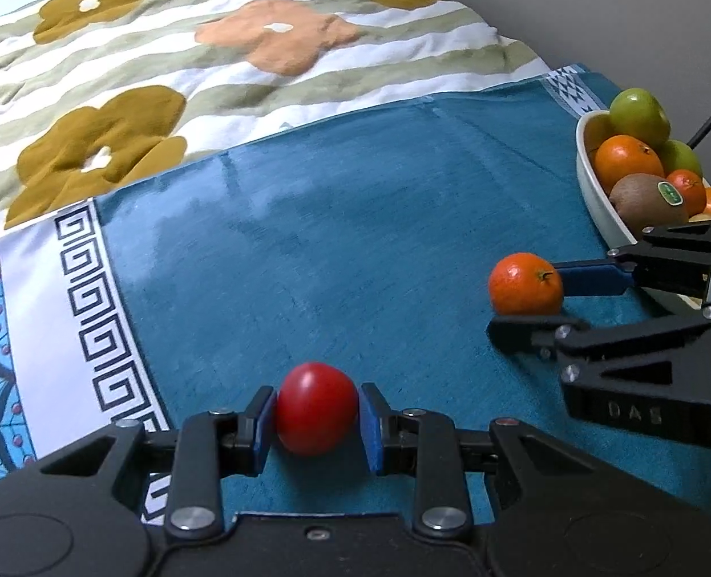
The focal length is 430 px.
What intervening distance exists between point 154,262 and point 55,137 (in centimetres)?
46.0

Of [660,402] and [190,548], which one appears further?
[660,402]

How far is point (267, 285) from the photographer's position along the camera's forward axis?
194 mm

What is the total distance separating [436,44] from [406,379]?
28.56 inches

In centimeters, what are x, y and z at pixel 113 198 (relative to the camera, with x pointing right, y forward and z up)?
(-13.2, 20.4, 5.1)

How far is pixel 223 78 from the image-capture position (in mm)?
552

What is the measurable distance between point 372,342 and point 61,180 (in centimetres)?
47.5

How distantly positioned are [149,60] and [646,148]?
669mm

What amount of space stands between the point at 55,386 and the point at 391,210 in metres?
0.191

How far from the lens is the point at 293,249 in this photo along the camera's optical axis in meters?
0.206

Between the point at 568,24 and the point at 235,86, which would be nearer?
the point at 235,86

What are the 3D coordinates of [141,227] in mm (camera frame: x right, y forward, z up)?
(-109, 197, 32)

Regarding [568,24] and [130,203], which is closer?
[130,203]

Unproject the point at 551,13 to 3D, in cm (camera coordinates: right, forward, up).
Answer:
(48.9, 79.1, 66.2)

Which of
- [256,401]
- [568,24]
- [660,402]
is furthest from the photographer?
[568,24]

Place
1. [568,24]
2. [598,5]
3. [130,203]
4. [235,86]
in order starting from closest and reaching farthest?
[130,203]
[235,86]
[598,5]
[568,24]

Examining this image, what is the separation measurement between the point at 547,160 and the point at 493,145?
0.154 ft

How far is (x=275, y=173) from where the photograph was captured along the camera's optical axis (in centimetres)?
23.0

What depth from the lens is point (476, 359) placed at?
0.638ft

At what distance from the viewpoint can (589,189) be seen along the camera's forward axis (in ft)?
0.787

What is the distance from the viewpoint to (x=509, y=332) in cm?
18.6

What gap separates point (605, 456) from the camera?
17.8 centimetres

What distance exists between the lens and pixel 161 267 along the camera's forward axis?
0.617 ft
